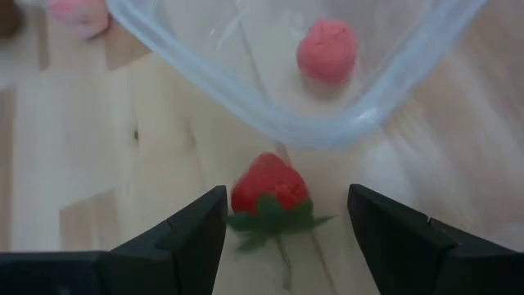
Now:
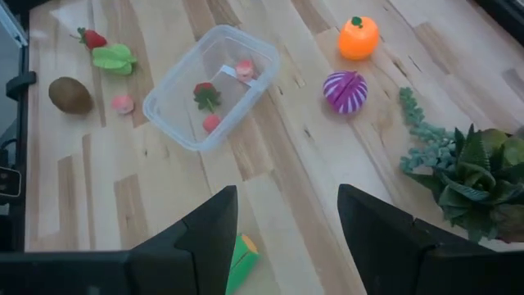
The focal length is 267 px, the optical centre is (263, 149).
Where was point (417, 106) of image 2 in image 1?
out of view
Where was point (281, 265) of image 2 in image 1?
out of view
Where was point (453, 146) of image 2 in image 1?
out of view
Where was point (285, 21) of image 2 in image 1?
out of view
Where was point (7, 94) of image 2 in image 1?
out of view
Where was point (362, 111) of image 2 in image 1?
out of view
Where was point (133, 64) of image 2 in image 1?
out of view
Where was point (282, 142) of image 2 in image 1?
out of view
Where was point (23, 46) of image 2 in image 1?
out of view
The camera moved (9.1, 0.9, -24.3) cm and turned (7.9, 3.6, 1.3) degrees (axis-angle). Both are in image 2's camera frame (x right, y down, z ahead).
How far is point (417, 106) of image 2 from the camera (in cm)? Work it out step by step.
Match in image 1: out of view, so can't triangulate
Depth ≈ 34.0 cm
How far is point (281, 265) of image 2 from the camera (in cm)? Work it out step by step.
Match in image 1: out of view, so can't triangulate
Depth ≈ 30.0 cm
